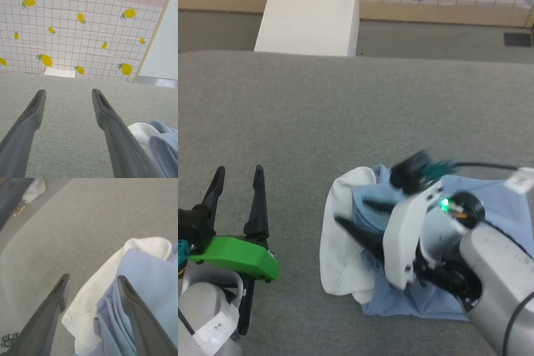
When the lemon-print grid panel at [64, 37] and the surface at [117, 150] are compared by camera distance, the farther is the lemon-print grid panel at [64, 37].
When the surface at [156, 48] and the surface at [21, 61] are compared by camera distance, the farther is the surface at [156, 48].
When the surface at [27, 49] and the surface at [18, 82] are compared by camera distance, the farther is the surface at [27, 49].
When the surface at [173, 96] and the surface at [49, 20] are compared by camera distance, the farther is the surface at [49, 20].
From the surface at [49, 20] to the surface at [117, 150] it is 82 cm.
